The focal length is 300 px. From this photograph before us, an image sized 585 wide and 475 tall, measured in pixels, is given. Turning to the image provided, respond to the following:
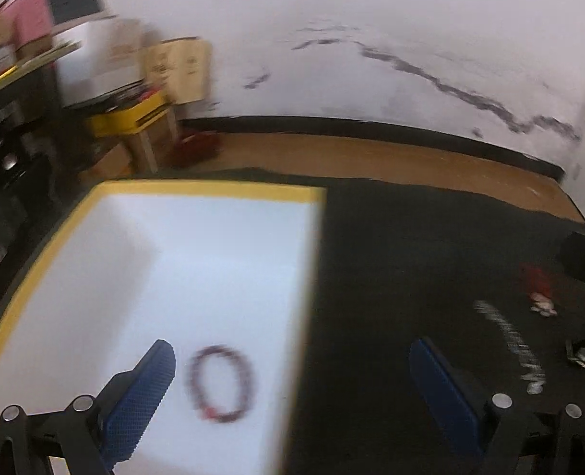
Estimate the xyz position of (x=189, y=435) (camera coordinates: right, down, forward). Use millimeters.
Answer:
(-87, 164, 194)

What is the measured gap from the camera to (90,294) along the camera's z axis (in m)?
0.270

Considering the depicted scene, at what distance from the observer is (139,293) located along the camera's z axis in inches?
11.74

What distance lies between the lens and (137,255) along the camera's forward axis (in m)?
0.335

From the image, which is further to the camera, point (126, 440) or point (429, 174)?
point (429, 174)

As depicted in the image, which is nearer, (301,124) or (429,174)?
(429,174)

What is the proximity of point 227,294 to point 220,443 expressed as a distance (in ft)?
0.495

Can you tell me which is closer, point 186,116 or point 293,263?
point 293,263

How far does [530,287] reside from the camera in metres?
0.291

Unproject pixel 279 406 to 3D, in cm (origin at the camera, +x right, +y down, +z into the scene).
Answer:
(-1.1, 13.6, 21.1)

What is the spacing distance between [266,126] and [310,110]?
25.9cm

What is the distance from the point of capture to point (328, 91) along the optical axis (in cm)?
138.3

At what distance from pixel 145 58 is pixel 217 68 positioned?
1.297 ft

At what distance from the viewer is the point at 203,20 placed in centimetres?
114.1

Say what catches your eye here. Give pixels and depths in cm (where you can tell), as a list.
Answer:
- dark mat (385,283): 30.7 cm
- yellow-rimmed white box (212,194): 26.2 cm
- pale chain (512,345)

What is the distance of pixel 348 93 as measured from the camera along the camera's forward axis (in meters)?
1.371

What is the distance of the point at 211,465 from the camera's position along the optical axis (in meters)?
0.176

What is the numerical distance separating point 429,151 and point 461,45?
0.639m
